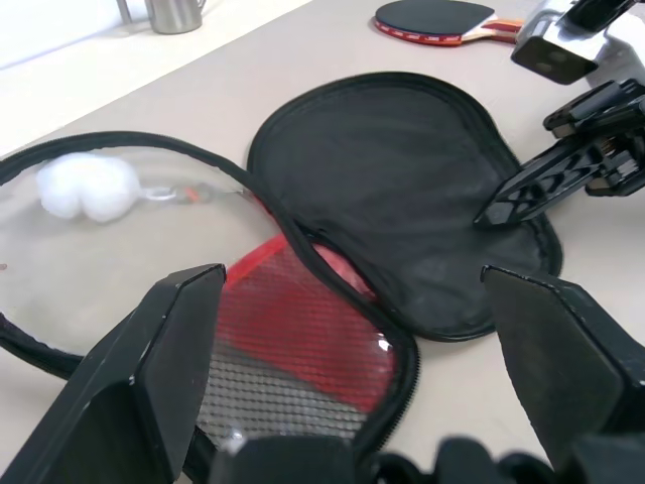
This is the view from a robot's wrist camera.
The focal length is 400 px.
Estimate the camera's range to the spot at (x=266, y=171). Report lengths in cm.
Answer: 30.8
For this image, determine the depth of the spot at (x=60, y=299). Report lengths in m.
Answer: 0.235
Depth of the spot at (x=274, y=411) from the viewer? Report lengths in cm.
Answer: 18.4
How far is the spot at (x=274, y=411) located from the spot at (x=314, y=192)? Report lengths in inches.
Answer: 6.3
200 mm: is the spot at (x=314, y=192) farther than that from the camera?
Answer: Yes
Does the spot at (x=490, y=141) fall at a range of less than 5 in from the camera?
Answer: No
